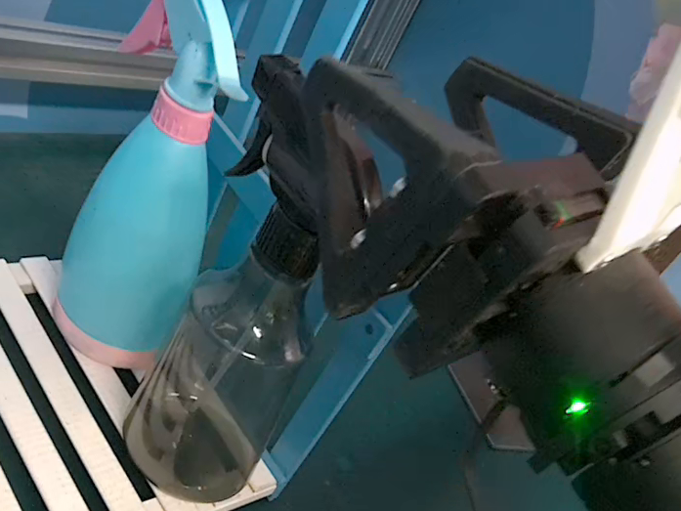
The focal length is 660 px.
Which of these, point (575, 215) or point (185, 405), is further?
point (185, 405)

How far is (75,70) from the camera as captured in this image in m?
0.520

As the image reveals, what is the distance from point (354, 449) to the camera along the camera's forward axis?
0.464m

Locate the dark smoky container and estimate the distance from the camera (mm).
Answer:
[214, 394], 313 mm

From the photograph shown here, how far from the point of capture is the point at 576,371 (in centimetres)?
20.6

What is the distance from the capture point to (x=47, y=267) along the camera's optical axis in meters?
0.420

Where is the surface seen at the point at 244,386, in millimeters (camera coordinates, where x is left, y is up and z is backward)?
(48, -61, -313)

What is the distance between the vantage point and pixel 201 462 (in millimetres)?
336

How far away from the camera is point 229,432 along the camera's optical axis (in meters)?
0.329

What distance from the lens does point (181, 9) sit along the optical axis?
1.097 feet

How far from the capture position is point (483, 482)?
0.514 meters

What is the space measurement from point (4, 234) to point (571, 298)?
382 mm

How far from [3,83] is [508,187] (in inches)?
17.47

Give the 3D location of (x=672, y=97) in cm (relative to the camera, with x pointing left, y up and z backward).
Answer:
(-8.4, 3.5, -19.9)

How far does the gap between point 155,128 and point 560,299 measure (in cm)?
22.3

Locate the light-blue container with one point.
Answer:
[137, 249]

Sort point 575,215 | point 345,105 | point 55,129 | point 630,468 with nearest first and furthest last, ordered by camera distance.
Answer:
point 630,468 < point 575,215 < point 345,105 < point 55,129

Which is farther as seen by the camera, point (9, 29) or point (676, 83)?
point (9, 29)

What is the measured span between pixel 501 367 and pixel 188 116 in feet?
0.665
